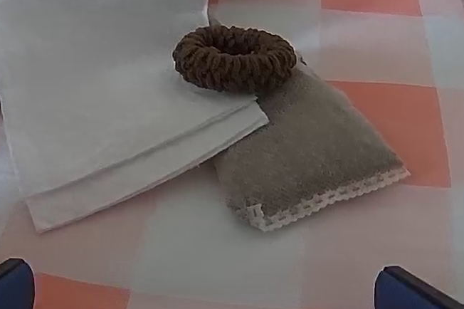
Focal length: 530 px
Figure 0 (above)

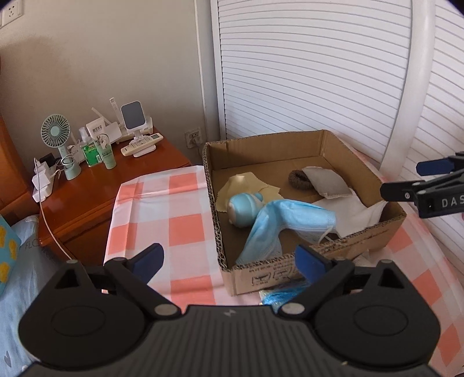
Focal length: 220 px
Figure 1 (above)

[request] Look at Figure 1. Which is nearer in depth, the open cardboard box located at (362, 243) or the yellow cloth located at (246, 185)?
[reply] the open cardboard box
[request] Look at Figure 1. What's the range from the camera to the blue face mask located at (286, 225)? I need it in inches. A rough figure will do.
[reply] about 11 inches
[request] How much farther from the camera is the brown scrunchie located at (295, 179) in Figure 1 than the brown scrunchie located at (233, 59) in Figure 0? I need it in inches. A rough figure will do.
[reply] 6 inches
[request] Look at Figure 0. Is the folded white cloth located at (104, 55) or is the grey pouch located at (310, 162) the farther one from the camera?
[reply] the folded white cloth
